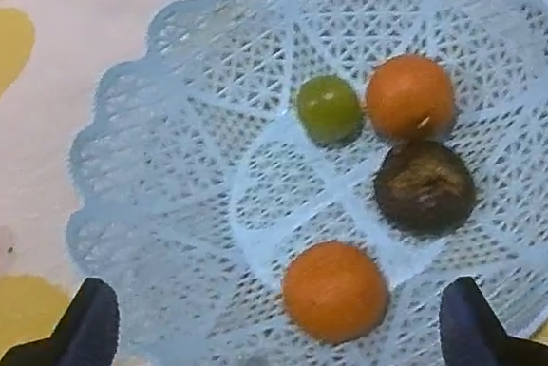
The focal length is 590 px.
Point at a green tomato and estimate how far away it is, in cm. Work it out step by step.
Position in the image: (330, 111)
Edges: (317, 77), (339, 142)
Size in pixels = √((339 − 317)² + (142 − 77)²) = 69 px
Real size ≈ 3.0 cm
Distance from the camera = focal length × real size / size in pixels = 590 × 3.0 / 69 = 25.7 cm
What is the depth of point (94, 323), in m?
0.103
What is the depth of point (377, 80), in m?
0.246
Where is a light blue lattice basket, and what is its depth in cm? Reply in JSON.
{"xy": [203, 183], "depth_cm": 27.5}
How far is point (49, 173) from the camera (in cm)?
33.1
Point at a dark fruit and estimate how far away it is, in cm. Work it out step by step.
Position in the image: (425, 188)
Edges: (401, 144), (444, 231)
Size in pixels = √((444 − 401)² + (231 − 144)²) = 97 px
Real size ≈ 3.9 cm
Distance from the camera = focal length × real size / size in pixels = 590 × 3.9 / 97 = 23.7 cm
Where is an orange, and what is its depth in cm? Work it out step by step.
Position in the image: (335, 291)
Edges: (306, 250), (363, 335)
Size in pixels = √((363 − 306)² + (335 − 250)²) = 102 px
Real size ≈ 3.8 cm
Distance from the camera = focal length × real size / size in pixels = 590 × 3.8 / 102 = 22.0 cm
